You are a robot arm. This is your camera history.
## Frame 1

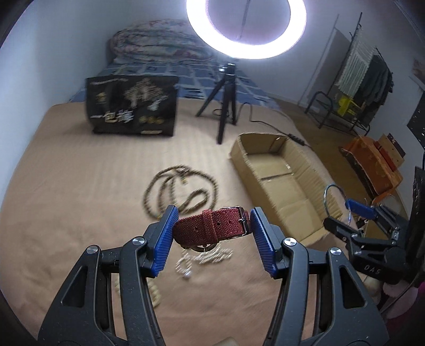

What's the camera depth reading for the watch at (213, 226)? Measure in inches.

3.6 inches.

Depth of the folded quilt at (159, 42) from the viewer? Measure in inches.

30.1 inches.

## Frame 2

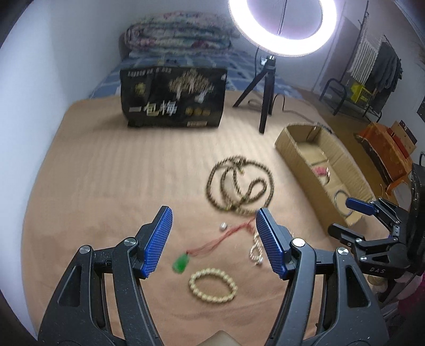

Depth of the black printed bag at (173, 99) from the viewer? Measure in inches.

12.8 inches.

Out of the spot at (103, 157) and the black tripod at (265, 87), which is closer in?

The spot at (103, 157).

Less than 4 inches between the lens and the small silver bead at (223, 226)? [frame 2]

No.

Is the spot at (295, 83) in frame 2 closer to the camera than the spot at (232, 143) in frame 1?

No.

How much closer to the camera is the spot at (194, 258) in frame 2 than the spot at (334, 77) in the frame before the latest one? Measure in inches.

53.5 inches.

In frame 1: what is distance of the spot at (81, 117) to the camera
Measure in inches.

14.1 inches.

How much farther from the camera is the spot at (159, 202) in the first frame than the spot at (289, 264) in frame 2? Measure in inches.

7.9 inches.

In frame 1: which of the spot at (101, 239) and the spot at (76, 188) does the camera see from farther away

The spot at (76, 188).

